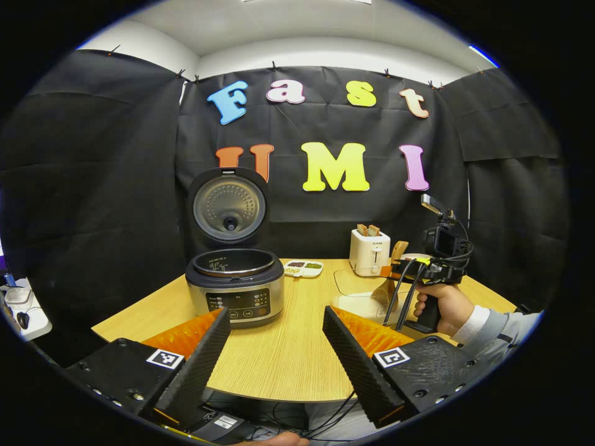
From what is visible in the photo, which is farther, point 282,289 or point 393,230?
point 393,230

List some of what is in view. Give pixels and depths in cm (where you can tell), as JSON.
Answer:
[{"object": "wooden table", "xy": [283, 362], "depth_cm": 27.0}, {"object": "spoon", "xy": [399, 250]}, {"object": "glass dish", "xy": [357, 300]}, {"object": "rice cooker", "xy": [235, 290], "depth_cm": 34.7}]

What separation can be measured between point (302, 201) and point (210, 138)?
70.3 cm

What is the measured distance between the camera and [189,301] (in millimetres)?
464

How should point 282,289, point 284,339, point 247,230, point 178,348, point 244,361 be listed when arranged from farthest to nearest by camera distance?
point 247,230 → point 282,289 → point 284,339 → point 244,361 → point 178,348

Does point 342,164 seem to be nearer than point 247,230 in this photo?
No

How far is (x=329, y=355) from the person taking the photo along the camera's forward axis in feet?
0.949

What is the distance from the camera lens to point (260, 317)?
14.83 inches

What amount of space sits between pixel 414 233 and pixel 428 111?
950mm

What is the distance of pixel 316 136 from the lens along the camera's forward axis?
992mm

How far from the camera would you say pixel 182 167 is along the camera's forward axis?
0.966 m

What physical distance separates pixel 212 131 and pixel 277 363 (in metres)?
1.265

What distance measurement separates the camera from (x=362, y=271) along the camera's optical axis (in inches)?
26.72

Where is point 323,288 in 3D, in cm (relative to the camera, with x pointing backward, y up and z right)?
(-60.5, -24.2, 8.6)

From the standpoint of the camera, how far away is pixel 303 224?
3.340 feet

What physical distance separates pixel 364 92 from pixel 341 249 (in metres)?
1.114

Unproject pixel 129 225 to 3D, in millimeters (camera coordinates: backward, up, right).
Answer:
(-701, -13, -812)

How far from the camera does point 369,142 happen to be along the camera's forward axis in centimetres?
97.8
